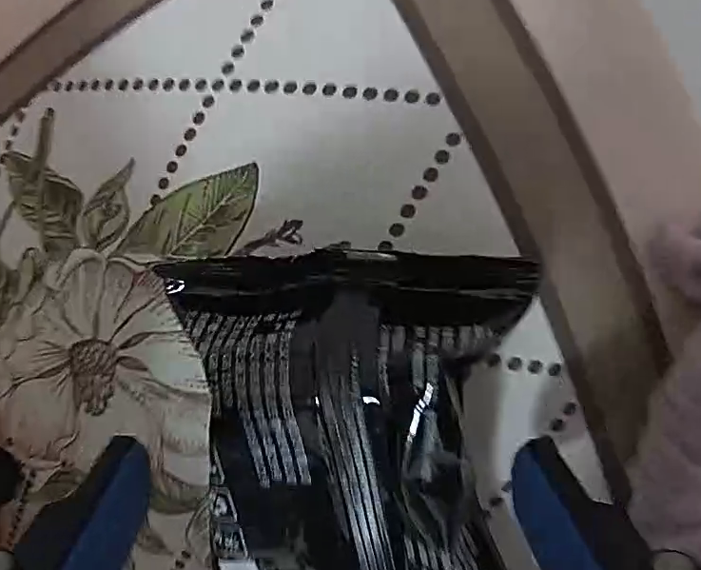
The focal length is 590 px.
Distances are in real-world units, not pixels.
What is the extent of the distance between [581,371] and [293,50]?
100 millimetres

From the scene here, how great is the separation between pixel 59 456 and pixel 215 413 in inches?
3.10

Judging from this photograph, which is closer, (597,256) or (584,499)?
(584,499)

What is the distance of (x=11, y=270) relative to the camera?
0.512 ft

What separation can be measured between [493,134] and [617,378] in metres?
0.06

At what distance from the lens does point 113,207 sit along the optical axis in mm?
146

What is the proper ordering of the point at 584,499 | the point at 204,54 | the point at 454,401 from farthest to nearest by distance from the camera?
1. the point at 204,54
2. the point at 454,401
3. the point at 584,499

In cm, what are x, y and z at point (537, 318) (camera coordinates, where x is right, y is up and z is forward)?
(4.2, -0.7, 12.7)

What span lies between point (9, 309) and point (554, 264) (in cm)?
15.3

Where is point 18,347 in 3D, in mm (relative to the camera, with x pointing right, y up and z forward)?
(-101, -19, 158)

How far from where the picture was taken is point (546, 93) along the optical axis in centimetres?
12.1

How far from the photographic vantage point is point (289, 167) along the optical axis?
0.14 metres

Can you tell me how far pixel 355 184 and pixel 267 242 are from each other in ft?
0.08

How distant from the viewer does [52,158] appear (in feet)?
0.49

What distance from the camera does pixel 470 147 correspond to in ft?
0.41

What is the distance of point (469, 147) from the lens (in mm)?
126

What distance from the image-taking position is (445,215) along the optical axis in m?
0.13

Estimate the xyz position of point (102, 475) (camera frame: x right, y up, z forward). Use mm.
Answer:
(-44, -34, 94)

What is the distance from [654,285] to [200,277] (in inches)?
3.96

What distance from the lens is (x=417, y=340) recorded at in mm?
108

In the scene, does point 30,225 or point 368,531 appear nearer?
point 368,531

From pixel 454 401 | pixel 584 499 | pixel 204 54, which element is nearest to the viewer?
pixel 584 499

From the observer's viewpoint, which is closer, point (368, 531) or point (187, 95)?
point (368, 531)
